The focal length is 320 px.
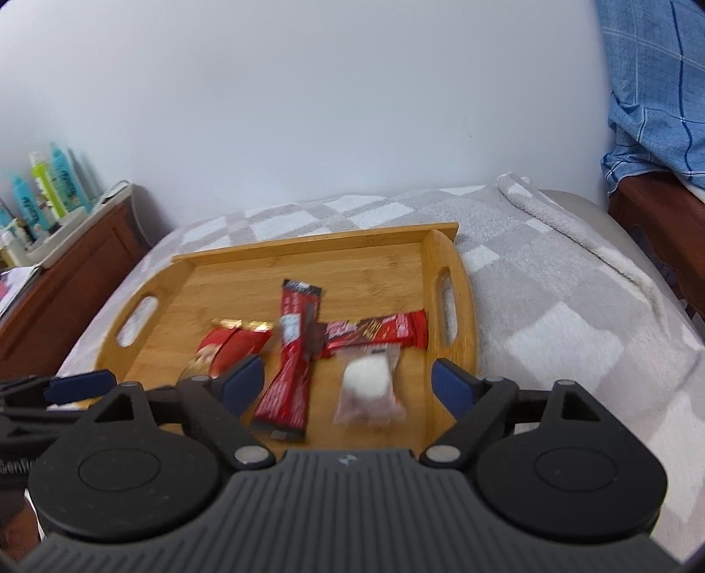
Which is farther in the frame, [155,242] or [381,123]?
[155,242]

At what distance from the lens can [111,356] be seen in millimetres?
278

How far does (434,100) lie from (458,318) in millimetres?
387

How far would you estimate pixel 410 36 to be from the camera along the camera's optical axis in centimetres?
38.5

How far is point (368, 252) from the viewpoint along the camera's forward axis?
1.160 ft

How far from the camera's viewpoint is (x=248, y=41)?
0.41m

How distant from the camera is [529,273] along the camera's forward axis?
29.4cm

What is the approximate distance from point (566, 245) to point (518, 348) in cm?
17.7

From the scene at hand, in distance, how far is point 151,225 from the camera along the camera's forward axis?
68.6 centimetres

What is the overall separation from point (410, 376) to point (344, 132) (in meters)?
0.42

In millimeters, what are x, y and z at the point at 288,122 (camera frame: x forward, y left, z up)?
(505, 103, 267)

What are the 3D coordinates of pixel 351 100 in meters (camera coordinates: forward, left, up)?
(0.469, -0.004, 0.286)

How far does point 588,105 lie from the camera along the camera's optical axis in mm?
380

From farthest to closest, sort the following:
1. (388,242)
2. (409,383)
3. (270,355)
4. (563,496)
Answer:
1. (388,242)
2. (270,355)
3. (409,383)
4. (563,496)

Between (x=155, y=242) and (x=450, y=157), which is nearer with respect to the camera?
(x=450, y=157)

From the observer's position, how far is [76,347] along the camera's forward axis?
0.39 metres

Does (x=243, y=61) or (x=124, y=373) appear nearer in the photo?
(x=124, y=373)

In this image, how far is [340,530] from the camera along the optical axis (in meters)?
0.04

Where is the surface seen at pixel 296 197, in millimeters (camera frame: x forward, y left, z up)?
(597, 99, 154)

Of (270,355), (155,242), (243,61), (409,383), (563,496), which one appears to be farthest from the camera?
(155,242)

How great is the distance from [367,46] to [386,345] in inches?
17.18

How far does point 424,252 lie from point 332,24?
378mm

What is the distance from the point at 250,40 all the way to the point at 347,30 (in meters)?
0.16
